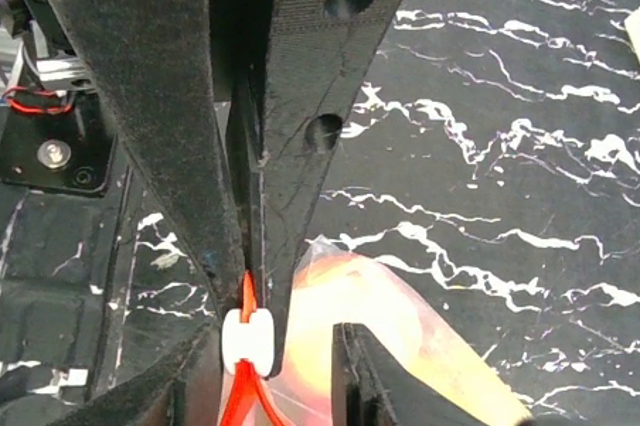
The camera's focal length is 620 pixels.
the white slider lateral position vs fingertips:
0.6 centimetres left.
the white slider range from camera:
14.5 centimetres.
